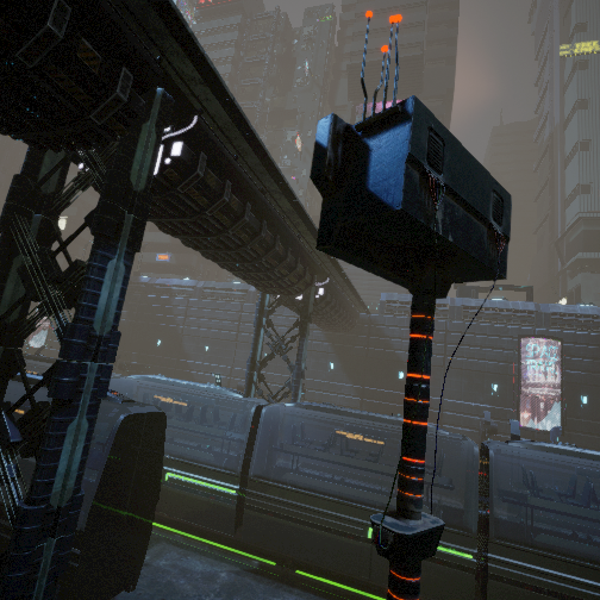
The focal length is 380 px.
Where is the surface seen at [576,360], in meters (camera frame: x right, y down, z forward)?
(19.43, 4.18, 27.57)

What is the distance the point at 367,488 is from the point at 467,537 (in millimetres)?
4312

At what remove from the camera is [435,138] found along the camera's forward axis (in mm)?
4042

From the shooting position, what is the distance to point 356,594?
13.8 m

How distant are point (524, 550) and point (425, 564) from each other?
2983mm

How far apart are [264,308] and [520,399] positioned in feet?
64.8

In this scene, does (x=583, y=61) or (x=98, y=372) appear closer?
(x=98, y=372)

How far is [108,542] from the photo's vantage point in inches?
382

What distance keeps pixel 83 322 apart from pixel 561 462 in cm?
3110

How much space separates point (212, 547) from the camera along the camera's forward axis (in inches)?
610

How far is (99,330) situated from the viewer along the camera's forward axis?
7054 mm

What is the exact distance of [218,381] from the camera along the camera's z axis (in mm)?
21616

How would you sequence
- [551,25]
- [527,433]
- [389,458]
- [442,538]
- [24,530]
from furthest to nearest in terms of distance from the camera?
[551,25]
[527,433]
[389,458]
[442,538]
[24,530]

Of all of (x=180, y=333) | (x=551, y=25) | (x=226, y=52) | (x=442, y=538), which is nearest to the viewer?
(x=442, y=538)

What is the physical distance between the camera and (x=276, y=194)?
12.8 meters

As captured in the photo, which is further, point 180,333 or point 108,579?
point 180,333

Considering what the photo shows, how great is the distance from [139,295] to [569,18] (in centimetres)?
7048

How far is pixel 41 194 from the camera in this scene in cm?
835

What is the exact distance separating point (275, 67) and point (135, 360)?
4758 centimetres

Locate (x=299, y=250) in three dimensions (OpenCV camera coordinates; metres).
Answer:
(-0.04, -2.14, 16.28)

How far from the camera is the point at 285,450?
1527cm

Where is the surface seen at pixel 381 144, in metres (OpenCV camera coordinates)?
(0.85, -1.63, 3.97)

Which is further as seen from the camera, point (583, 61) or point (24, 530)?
point (583, 61)
